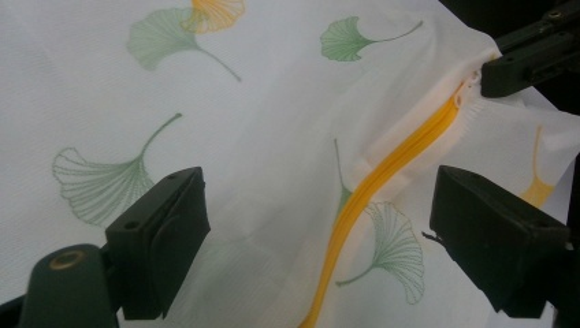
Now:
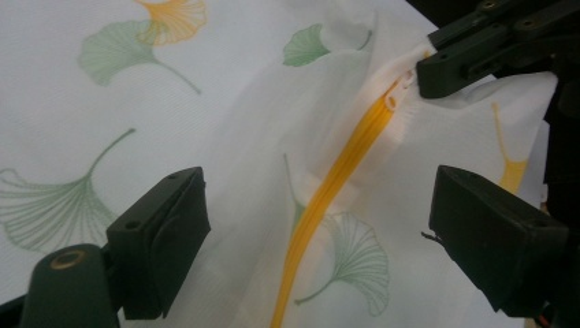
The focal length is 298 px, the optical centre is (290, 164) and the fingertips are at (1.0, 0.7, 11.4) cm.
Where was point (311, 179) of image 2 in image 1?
[362, 166]
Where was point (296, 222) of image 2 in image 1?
[341, 206]
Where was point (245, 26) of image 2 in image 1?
[283, 15]
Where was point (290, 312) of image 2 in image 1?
[331, 293]
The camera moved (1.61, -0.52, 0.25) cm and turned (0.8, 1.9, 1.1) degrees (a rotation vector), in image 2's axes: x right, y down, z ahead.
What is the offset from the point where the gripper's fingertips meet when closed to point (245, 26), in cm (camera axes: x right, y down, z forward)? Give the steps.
In image 1: (283, 15)
Lens distortion: small
Without the rotation = (283, 15) rotated by (-0.8, -1.9, -1.1) degrees = (270, 20)
Shift in x = 270 - 245 = 25 px
Pixels from centre = 270 - 290 = -20 px
Depth = (focal length × move right - pixels from centre × move ahead) / shift = (298 × 1.61 - (-20) × 0.25) / 25 = (479.78 - (-5)) / 25 = 484.78 / 25 = 19.4 cm
Right of the camera = (x - centre x) × depth / focal length = (245 - 290) × 19.4 / 298 = -2.9 cm
Down from the camera = (y - centre y) × depth / focal length = (26 - 164) × 19.4 / 298 = -9.0 cm
Offset = (right, down, depth) - fingertips = (-2.9, -9.0, 19.4) - (1.0, 0.7, 11.4) = (-3.9, -9.7, 8.0) cm
Is that point where the fingertips would close? no
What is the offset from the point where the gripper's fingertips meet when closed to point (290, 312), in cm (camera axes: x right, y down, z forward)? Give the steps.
In image 1: (331, 293)
Lens distortion: small
Without the rotation = (331, 293) rotated by (-0.8, -1.9, -1.1) degrees = (324, 297)
Shift in x = 324 - 290 = 34 px
Pixels from centre = 324 - 290 = 34 px
Depth = (focal length × move right - pixels from centre × move ahead) / shift = (298 × 1.61 - 34 × 0.25) / 34 = (479.78 - 8.5) / 34 = 471.28 / 34 = 13.9 cm
Right of the camera = (x - centre x) × depth / focal length = (290 - 290) × 13.9 / 298 = 0.0 cm
Down from the camera = (y - centre y) × depth / focal length = (312 - 164) × 13.9 / 298 = 6.9 cm
Offset = (right, down, depth) - fingertips = (0.0, 6.9, 13.9) - (1.0, 0.7, 11.4) = (-1.0, 6.2, 2.5) cm
Is that point where the fingertips would close? no
